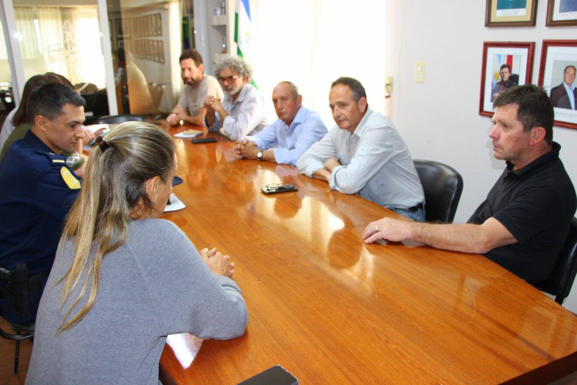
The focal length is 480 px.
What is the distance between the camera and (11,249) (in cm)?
195

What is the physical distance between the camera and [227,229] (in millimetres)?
2021

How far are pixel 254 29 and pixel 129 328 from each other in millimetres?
4856

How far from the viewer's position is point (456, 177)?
236 centimetres

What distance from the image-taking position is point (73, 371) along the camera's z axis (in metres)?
1.09

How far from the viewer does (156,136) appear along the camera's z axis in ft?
4.07

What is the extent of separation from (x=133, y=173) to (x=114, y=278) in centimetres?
26

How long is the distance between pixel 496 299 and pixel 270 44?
14.1ft

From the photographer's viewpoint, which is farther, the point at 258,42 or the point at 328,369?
the point at 258,42

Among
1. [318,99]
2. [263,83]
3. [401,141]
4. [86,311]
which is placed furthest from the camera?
[263,83]

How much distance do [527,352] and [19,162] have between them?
1.93 metres

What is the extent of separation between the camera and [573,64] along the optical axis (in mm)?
2512

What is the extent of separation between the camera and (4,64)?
5355mm

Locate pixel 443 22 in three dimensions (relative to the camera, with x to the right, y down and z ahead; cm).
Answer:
(107, -117, 329)

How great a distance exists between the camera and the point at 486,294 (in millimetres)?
1460

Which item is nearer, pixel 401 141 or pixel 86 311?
pixel 86 311

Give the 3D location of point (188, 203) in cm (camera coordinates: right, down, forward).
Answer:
(-49, 5, 238)

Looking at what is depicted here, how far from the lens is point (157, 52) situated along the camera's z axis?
6199 mm

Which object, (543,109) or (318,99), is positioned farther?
(318,99)

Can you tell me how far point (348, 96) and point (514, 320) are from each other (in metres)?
1.63

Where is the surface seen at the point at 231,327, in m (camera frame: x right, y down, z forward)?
(-0.15, 0.34, 1.23)

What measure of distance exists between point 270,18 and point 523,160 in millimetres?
3762

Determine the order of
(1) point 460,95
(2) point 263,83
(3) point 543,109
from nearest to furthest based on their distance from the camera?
(3) point 543,109, (1) point 460,95, (2) point 263,83
